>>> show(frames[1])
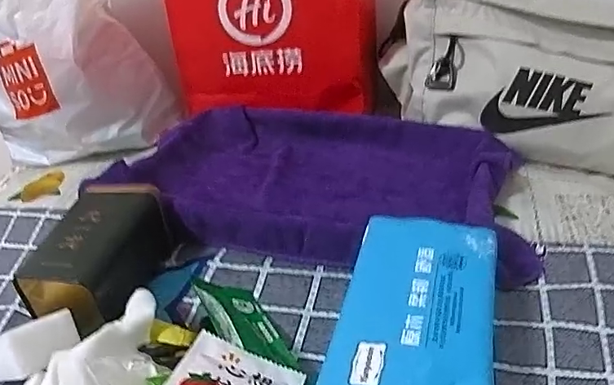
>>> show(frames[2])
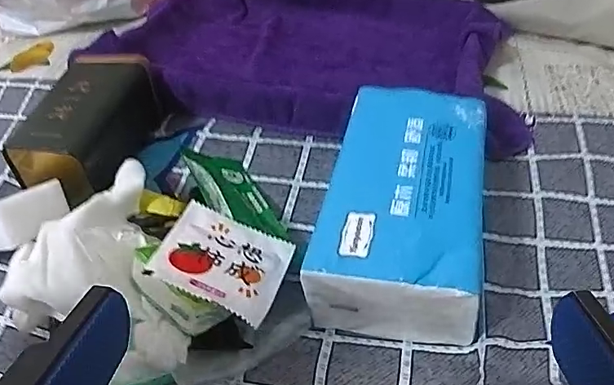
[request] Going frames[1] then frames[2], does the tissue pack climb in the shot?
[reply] yes
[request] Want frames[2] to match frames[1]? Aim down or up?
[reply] up
